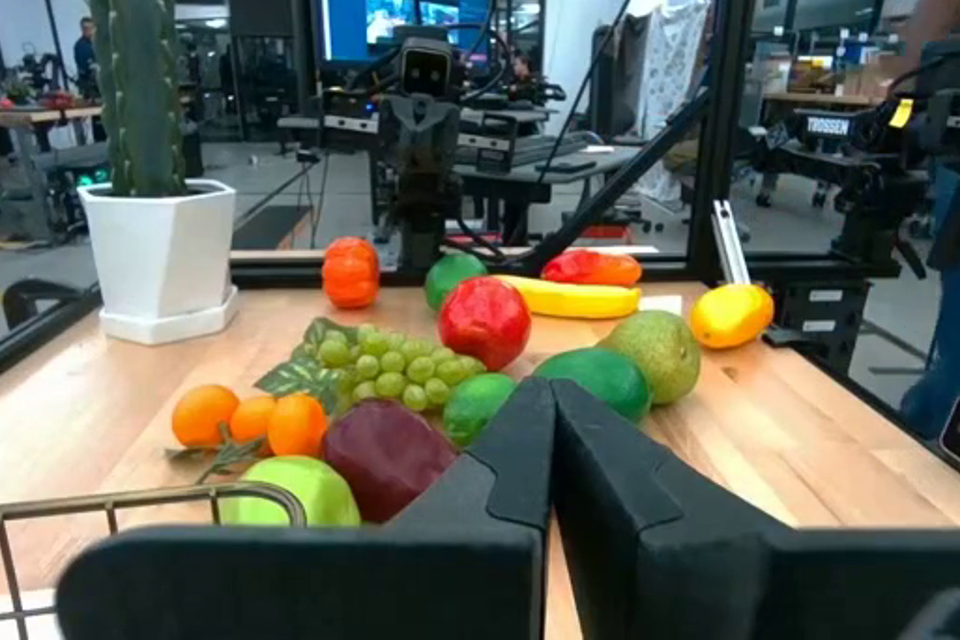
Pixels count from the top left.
Operator: Distance the end effector must still advance to draw level with the red fruit at (483, 322)?
A. 26.1 in
B. 14.5 in
Robot: B
Operator: Check: the red fruit at (483, 322) lies to the left of the end effector?
A. Yes
B. No
Robot: A
